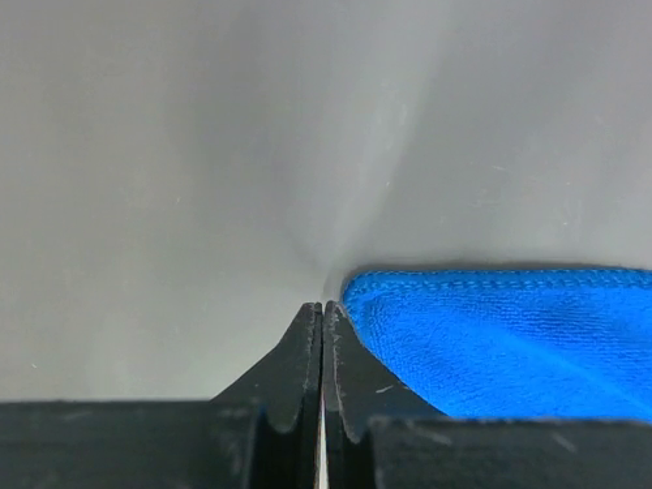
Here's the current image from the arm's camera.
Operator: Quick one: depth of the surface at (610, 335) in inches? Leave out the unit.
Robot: 6.2
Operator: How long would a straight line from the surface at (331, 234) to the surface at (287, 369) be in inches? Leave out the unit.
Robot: 2.5
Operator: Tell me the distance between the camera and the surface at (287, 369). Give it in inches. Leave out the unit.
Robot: 3.7
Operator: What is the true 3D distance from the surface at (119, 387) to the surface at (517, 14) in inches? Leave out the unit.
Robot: 6.5
